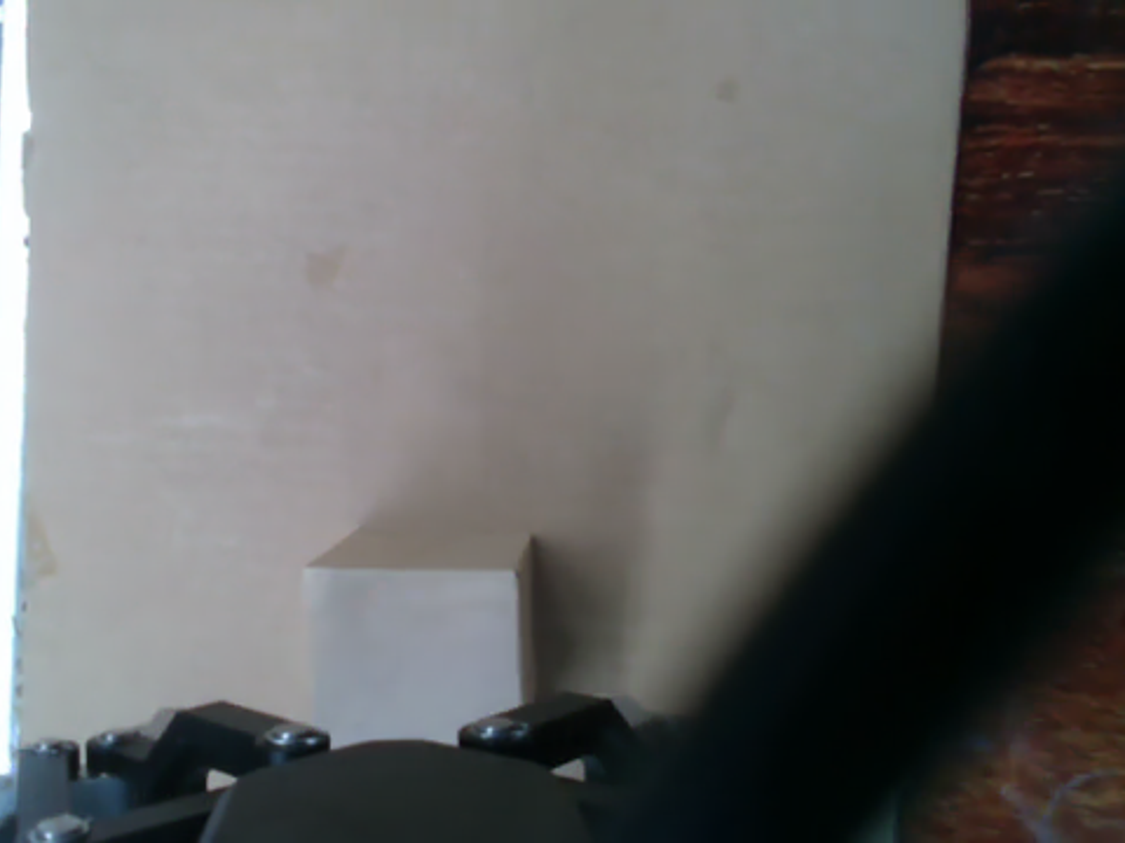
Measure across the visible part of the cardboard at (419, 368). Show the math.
Actual size ≈ 28.9 cm
Edges: (29, 368), (931, 368)
Size in the image = 931 - 29 = 902 px
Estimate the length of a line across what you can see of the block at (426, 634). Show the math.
Actual size ≈ 5.8 cm
Edges: (311, 637), (529, 633)
Size in the image = sqrt((529 - 311)^2 + (637 - 633)^2) = 218 px
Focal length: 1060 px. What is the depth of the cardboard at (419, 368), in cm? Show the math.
Distance from the camera = focal length * actual size / size in the image = 1060 * 28.9 / 902 = 34.0 cm
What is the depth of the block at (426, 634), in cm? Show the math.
Distance from the camera = focal length * actual size / size in the image = 1060 * 5.8 / 218 = 28.2 cm
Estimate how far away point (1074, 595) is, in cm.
31.4
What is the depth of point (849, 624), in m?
0.32
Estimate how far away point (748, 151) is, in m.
0.32
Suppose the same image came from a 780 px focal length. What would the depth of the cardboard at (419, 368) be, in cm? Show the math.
Distance from the camera = focal length * actual size / size in the image = 780 * 28.9 / 902 = 25.0 cm
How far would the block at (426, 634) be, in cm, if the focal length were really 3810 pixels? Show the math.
Distance from the camera = focal length * actual size / size in the image = 3810 * 5.8 / 218 = 101.4 cm
